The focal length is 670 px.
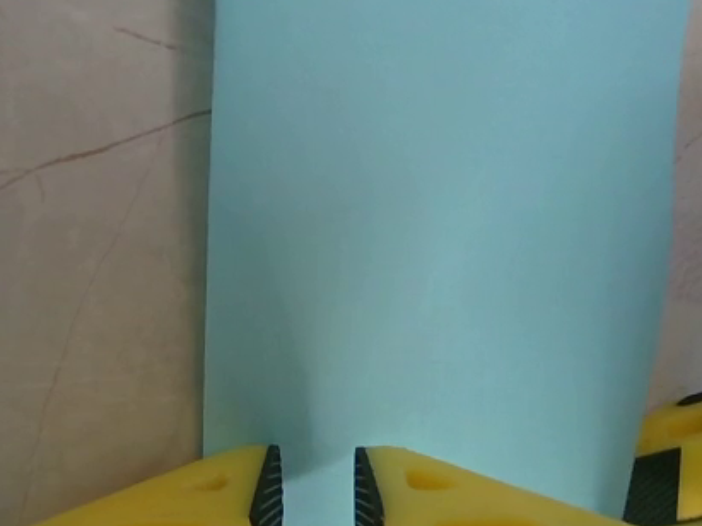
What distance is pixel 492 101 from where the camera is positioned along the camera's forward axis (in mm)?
104

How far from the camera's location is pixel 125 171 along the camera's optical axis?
7.0 centimetres

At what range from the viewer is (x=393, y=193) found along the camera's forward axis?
0.315ft

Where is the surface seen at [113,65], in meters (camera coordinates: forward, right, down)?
(0.066, -0.024, -0.020)

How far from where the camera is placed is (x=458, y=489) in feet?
0.254

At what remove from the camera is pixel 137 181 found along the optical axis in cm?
7.1

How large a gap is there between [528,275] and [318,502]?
54 mm

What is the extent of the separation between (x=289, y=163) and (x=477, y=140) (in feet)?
0.114

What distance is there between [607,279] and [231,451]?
0.292 ft

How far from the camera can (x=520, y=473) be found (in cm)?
13.9

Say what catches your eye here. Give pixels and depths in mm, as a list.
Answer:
- paper (458, 154): 102 mm

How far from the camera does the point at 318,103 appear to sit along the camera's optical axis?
0.275 feet

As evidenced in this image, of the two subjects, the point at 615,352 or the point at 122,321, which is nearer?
the point at 122,321

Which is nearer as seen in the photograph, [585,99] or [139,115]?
[139,115]

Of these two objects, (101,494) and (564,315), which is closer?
(101,494)

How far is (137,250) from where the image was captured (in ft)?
0.242

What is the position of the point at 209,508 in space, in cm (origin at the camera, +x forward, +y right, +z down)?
(7.2, -1.5, 2.6)

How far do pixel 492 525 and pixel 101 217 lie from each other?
0.052m
